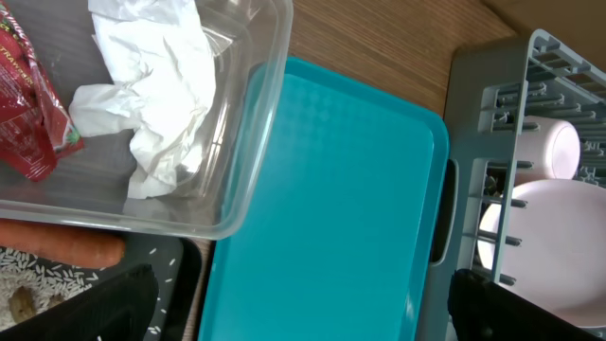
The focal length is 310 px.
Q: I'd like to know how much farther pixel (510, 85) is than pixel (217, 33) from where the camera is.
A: 9.2 centimeters
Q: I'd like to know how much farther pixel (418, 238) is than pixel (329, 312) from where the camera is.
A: 6.2 centimeters
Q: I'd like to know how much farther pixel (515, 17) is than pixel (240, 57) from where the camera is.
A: 19.9 centimeters
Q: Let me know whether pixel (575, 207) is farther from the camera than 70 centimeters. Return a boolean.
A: False
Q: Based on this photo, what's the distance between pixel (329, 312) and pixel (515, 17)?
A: 54.5 centimeters
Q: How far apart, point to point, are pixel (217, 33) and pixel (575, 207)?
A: 48.8 centimeters
